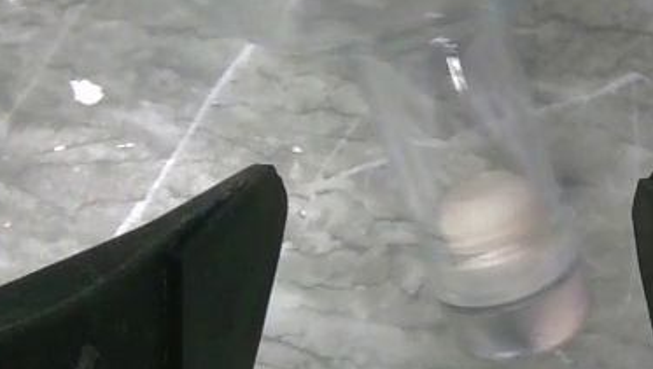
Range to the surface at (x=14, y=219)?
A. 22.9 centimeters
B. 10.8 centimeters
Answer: A. 22.9 centimeters
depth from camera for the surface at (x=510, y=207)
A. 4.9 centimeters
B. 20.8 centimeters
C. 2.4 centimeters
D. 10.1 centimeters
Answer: B. 20.8 centimeters
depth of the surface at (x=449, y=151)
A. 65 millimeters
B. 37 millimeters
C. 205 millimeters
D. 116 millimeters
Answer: C. 205 millimeters
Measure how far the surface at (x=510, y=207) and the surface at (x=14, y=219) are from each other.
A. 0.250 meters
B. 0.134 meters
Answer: B. 0.134 meters
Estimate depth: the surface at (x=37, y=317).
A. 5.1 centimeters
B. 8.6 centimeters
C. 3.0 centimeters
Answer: B. 8.6 centimeters
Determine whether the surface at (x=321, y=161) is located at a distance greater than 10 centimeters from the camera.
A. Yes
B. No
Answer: A. Yes
